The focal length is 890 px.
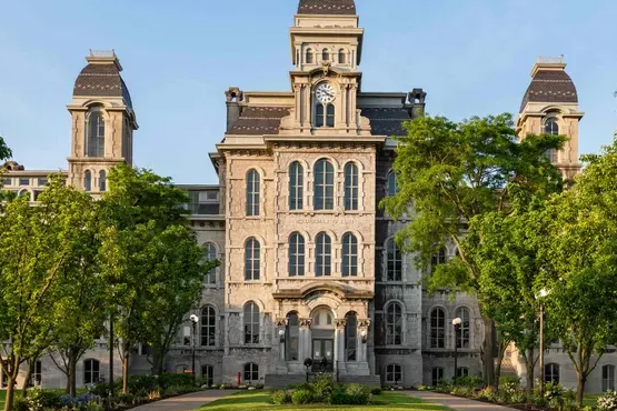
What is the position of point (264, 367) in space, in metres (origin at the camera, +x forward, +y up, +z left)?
(57.47, -10.48, 2.87)

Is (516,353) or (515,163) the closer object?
(515,163)

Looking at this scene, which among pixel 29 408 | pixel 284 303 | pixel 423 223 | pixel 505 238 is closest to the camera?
pixel 29 408

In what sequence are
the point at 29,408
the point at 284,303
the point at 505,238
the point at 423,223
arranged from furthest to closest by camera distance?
the point at 284,303, the point at 423,223, the point at 505,238, the point at 29,408

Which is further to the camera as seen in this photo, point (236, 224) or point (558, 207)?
point (236, 224)

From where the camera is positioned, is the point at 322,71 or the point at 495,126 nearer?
the point at 495,126

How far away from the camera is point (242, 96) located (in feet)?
225

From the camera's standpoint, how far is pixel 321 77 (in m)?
56.8

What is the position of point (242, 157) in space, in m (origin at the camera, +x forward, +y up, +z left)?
(59.76, 3.16, 4.31)

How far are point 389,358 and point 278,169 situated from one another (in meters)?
14.2

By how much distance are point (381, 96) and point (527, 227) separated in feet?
101

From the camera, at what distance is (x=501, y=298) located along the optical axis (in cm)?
3549

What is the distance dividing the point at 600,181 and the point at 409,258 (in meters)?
29.6

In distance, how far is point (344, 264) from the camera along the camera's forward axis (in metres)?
55.6

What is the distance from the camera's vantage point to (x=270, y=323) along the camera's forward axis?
5755 cm

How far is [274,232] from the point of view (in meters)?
57.9

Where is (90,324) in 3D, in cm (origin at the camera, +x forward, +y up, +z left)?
(3254, -435, 788)

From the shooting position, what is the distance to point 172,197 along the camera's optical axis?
51.4 meters

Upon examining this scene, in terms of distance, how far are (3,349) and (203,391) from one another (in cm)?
1462

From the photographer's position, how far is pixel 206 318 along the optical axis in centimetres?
6140

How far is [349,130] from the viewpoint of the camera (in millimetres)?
56546

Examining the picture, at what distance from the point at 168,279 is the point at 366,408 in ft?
47.8

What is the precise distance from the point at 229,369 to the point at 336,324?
8498 millimetres
